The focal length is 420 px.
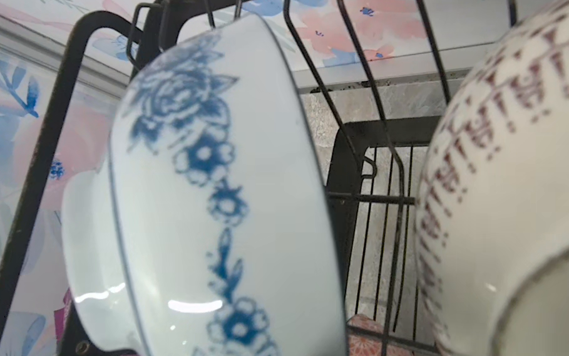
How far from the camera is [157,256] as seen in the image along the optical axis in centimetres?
9.3

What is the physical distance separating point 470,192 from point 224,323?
55 mm

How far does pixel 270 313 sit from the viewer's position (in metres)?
0.09

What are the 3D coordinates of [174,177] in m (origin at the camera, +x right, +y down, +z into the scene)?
(-0.022, 0.000, 0.093)

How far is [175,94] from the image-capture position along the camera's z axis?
100 mm

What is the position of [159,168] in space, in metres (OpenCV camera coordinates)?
(-0.025, -0.002, 0.094)

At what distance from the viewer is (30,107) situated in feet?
2.06

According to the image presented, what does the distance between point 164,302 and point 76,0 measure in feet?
1.60

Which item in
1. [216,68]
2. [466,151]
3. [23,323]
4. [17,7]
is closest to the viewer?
[466,151]

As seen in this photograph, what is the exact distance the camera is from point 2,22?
0.57m

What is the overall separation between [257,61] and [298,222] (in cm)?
3.6

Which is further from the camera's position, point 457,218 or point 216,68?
point 216,68

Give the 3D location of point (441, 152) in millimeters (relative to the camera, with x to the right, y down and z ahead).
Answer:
(34, -5, 86)

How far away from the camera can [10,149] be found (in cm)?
61.2

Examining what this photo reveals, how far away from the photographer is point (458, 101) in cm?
8.9

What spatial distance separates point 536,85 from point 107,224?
0.306 ft

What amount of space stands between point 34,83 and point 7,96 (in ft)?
0.12

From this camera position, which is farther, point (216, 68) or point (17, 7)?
point (17, 7)

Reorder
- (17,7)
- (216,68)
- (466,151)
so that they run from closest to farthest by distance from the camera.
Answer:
1. (466,151)
2. (216,68)
3. (17,7)

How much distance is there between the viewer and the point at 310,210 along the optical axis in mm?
88

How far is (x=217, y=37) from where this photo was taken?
0.11m

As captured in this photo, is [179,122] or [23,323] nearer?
[179,122]
